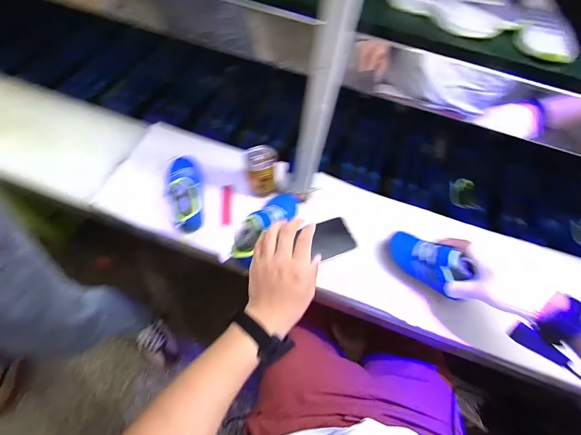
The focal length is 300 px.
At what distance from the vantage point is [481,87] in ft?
2.419

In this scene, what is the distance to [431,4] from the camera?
478 millimetres

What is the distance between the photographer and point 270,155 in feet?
1.879

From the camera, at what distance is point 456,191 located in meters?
0.710

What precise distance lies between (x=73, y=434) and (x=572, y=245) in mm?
1537

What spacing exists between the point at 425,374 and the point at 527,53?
0.594m

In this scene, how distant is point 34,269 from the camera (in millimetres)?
524

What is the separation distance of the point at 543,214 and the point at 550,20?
1.391ft

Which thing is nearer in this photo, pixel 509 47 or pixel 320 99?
pixel 320 99

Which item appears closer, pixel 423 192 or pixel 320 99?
pixel 320 99

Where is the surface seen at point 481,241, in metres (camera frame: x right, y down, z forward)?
(0.419, 0.053, 0.654)

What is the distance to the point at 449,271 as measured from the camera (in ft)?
1.614

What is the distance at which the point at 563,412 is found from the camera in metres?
0.619

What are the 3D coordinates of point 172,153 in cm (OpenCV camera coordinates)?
(-26.5, -14.5, 66.9)

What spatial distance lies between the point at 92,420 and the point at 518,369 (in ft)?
4.057

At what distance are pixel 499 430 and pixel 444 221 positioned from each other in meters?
0.651

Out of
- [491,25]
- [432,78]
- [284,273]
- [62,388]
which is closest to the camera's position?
[284,273]

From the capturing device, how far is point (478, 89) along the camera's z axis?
0.747 meters

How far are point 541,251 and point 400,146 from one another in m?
0.403

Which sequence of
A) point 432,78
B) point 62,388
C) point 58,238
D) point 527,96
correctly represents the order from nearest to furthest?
point 527,96
point 432,78
point 62,388
point 58,238

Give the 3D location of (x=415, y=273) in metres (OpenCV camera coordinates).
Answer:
(0.226, 0.102, 0.537)

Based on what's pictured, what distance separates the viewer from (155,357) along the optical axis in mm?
1066
